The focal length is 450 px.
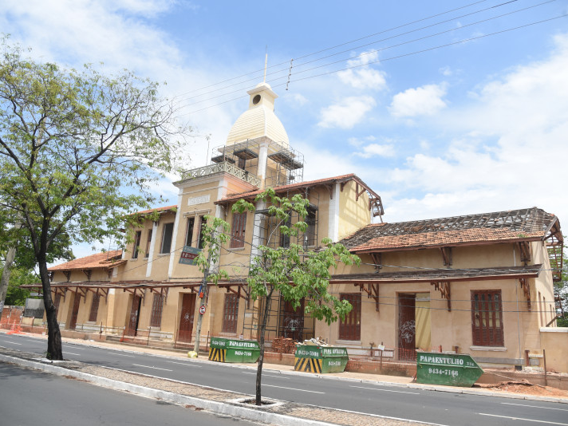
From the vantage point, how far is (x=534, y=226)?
1775 cm

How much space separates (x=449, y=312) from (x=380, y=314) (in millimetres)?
3125

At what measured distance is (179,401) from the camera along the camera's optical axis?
925cm

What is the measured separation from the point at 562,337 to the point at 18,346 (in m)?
22.3

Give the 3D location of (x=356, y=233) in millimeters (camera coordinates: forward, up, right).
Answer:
(24664, -1121, 3981)

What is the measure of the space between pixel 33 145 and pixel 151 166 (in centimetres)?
363

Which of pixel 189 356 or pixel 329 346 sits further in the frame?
pixel 189 356

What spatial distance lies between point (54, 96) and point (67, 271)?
26524 millimetres

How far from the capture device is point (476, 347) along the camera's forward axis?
1725 centimetres

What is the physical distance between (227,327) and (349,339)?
7594mm

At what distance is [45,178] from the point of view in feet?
44.8

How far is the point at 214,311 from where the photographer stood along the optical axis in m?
25.9

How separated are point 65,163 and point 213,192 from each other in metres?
13.4

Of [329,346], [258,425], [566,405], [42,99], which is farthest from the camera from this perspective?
[329,346]

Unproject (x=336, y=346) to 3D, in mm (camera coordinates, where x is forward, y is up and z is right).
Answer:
(19433, -5801, 2271)

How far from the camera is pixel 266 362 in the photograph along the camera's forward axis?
21.3 meters

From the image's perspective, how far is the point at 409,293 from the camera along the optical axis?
20.2 metres

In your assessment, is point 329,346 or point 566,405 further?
point 329,346

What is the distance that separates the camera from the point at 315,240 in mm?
24106

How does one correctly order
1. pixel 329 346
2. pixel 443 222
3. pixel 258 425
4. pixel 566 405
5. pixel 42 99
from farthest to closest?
1. pixel 443 222
2. pixel 329 346
3. pixel 42 99
4. pixel 566 405
5. pixel 258 425

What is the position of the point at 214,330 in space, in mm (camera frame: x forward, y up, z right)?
(25586, -6723, -3940)

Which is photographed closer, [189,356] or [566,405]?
[566,405]

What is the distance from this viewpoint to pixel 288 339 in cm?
2197
